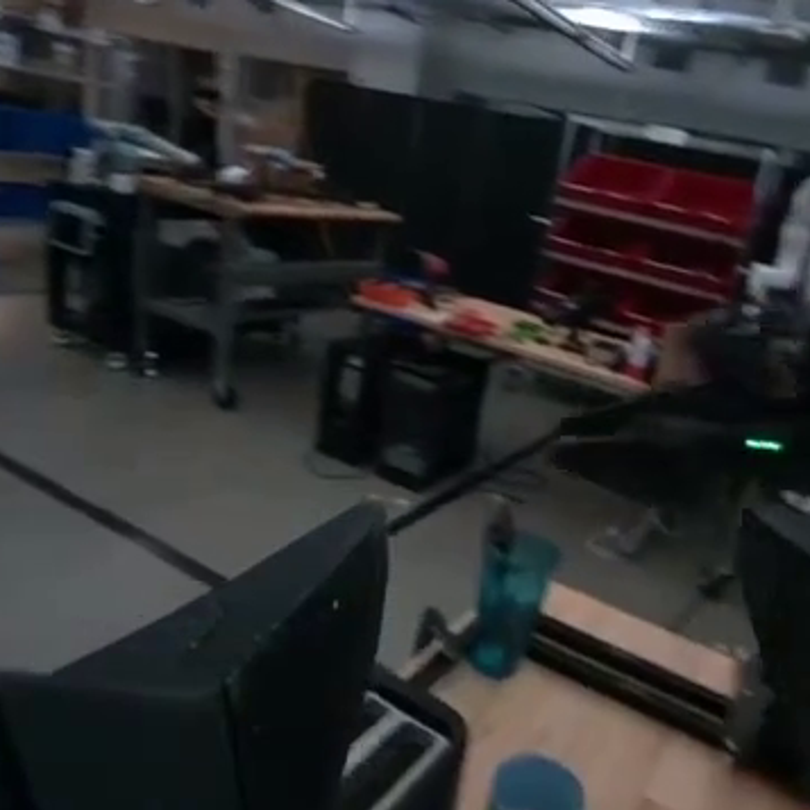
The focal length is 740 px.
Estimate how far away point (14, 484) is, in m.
2.707
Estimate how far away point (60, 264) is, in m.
4.036
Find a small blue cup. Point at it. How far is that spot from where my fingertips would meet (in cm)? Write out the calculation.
Where the fingertips would meet: pixel (579, 544), depth ~ 11.0 cm
Small blue cup: pixel (534, 786), depth ~ 59.7 cm
Forward = object depth - fingertip depth = 59.7 - 11.0 = 48.7 cm
Right of the fingertips ~ 0.9 cm
Down from the fingertips ~ 28.3 cm
Straight-line distance = sqrt(forward**2 + right**2 + down**2) = sqrt(48.7**2 + 0.9**2 + 28.3**2) = 56.3 cm
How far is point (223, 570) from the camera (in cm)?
245.8
